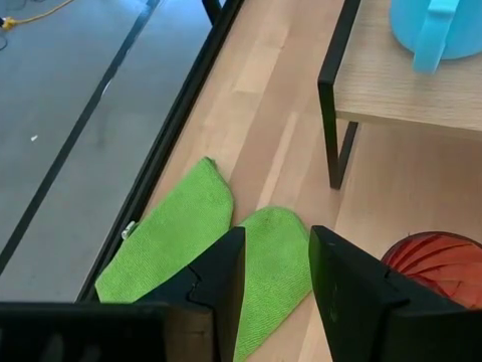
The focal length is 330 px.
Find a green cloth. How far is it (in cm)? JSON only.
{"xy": [277, 259], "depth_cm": 35.0}
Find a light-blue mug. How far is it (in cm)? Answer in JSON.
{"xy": [446, 29], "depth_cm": 17.8}
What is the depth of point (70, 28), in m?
2.412
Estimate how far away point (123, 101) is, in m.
1.917
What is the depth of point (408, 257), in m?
0.245
